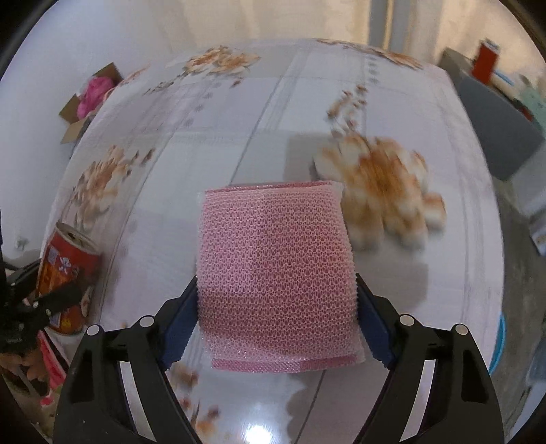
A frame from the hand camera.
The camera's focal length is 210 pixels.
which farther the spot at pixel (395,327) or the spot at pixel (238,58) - the spot at pixel (238,58)
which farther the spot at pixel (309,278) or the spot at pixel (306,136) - the spot at pixel (306,136)
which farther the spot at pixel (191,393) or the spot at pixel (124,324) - the spot at pixel (124,324)
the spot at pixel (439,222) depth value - 0.114 m
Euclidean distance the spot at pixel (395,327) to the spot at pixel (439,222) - 0.091 m
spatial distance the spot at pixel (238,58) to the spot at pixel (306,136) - 0.189 m
